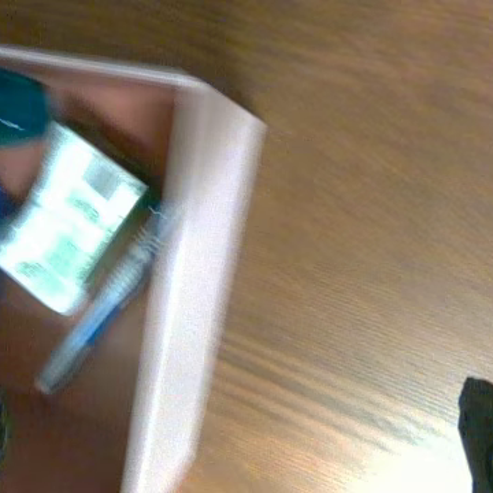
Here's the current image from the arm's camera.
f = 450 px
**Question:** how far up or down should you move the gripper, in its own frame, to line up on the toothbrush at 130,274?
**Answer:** Down: 4.4 centimeters

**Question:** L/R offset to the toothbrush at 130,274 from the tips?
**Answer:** Left: 5.1 centimeters

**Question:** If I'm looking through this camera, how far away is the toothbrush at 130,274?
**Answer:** About 24.3 centimeters

